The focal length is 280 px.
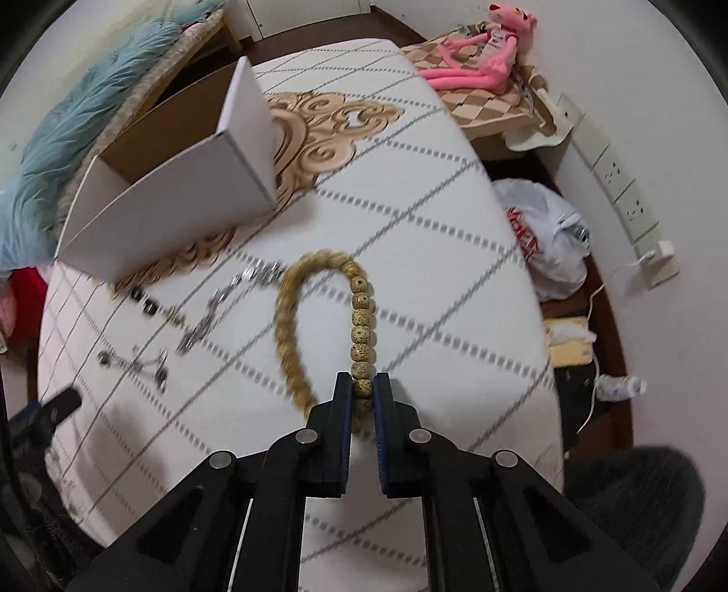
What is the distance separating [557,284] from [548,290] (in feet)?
0.087

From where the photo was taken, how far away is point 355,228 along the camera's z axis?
0.154 metres

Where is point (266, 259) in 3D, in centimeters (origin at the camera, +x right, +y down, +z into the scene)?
(-5.6, -2.9, 15.7)

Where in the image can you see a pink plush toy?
[497, 65]

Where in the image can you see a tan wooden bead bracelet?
(359, 313)

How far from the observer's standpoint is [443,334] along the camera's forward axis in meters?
0.131

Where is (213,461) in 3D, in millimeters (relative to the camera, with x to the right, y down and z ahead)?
(-42, 43, 63)

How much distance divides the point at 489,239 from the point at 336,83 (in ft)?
0.702

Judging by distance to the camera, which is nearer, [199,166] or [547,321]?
[199,166]

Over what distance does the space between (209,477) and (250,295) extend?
0.366 ft

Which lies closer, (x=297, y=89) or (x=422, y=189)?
(x=422, y=189)

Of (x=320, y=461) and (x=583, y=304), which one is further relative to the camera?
(x=583, y=304)

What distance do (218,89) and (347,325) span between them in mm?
216

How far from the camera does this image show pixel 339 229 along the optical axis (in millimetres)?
155

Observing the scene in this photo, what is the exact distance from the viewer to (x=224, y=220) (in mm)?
159

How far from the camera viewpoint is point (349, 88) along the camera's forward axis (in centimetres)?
19.9

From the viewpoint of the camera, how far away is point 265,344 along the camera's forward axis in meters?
0.143

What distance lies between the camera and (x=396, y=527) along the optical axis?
0.108 meters

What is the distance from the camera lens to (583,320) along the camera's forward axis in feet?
1.455

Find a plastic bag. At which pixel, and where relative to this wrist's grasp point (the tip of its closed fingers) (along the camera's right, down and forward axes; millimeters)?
(546, 237), offset (319, -161, 271)
